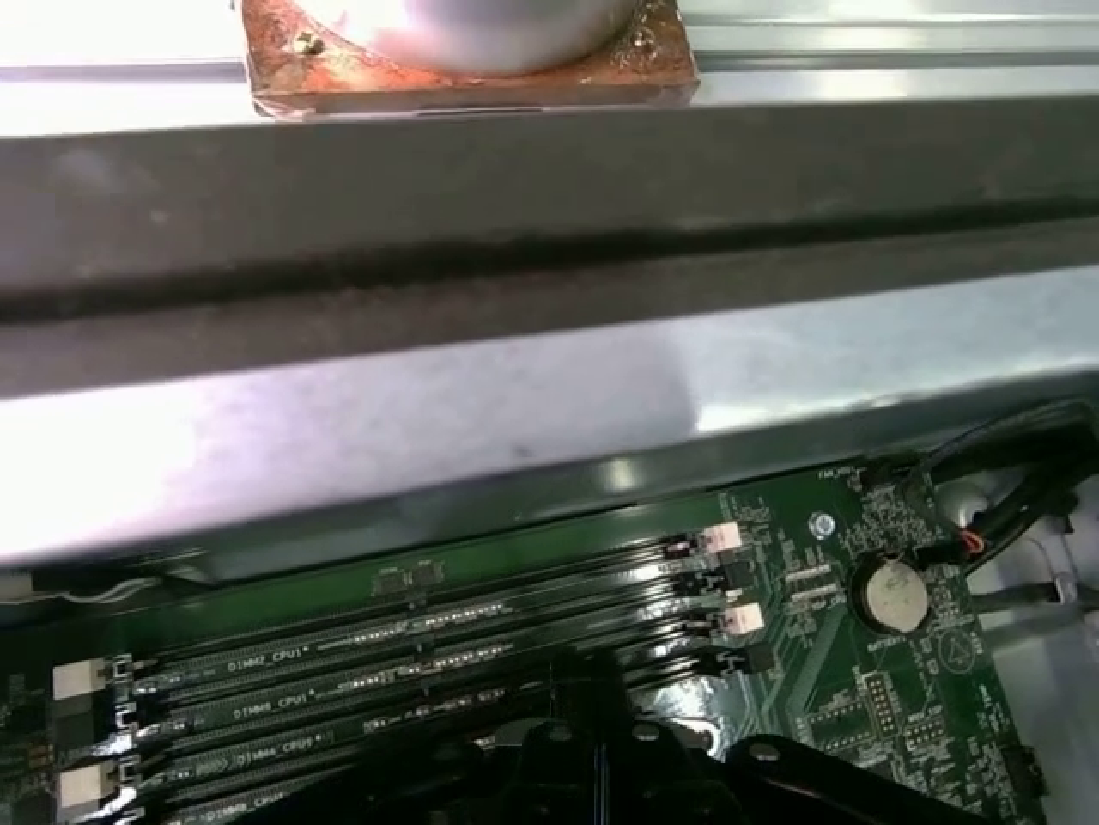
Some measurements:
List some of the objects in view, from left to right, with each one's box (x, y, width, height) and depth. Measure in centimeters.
green circuit board: [0, 466, 1044, 359], 15.7 cm
copper heatsink block: [240, 0, 459, 119], 21.6 cm
black cable: [900, 399, 199, 170], 22.4 cm

